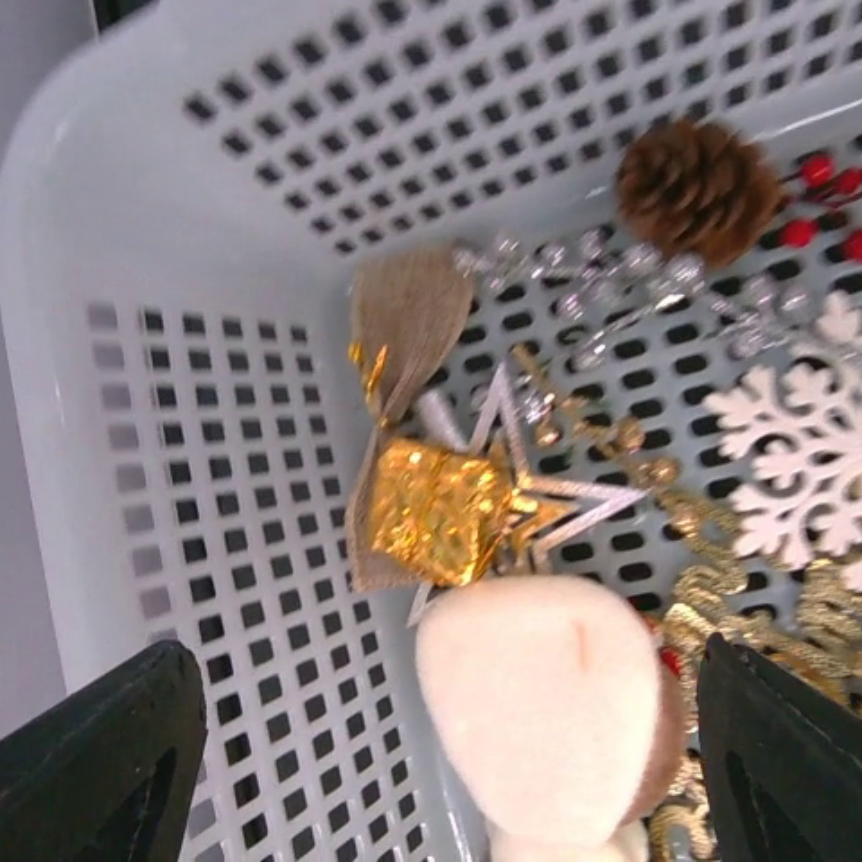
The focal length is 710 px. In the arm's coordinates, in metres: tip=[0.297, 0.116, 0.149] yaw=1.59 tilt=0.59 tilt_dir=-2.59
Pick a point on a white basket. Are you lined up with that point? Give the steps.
White basket: at (106, 360)
Going straight down, the gripper lands at: (577, 577)
Offset right in the image ~ -0.109 m
Offset up in the image ~ 0.056 m
Image right, in the arm's axes = (cos(yaw), sin(yaw)) = (cos(1.59), sin(1.59)) = (-0.019, 1.000)
Image up, in the arm's axes = (-sin(yaw), cos(yaw)) = (-1.000, -0.019)
Move = offset right * image right + offset up * image up = -0.109 * (-0.019, 1.000) + 0.056 * (-1.000, -0.019) = (-0.054, -0.110) m
New position = tip + move = (0.297, 0.116) + (-0.054, -0.110) = (0.243, 0.006) m
Distance to move = sqrt((-0.054)**2 + (-0.110)**2) = 0.123 m
Lined up (within 0.02 m)? 0.123 >= 0.02, so no
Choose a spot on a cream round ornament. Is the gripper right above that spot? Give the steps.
Cream round ornament: at (546, 719)
Going straight down, the gripper lands at: (577, 577)
Offset right in the image ~ -0.009 m
Offset up in the image ~ -0.039 m
Image right, in the arm's axes = (cos(yaw), sin(yaw)) = (cos(1.59), sin(1.59)) = (-0.019, 1.000)
Image up, in the arm's axes = (-sin(yaw), cos(yaw)) = (-1.000, -0.019)
Move = offset right * image right + offset up * image up = -0.009 * (-0.019, 1.000) + (-0.039) * (-1.000, -0.019) = (0.039, -0.008) m
New position = tip + move = (0.297, 0.116) + (0.039, -0.008) = (0.336, 0.108) m
Distance to move = sqrt(0.039**2 + (-0.008)**2) = 0.040 m
Lined up (within 0.02 m)? 0.040 >= 0.02, so no
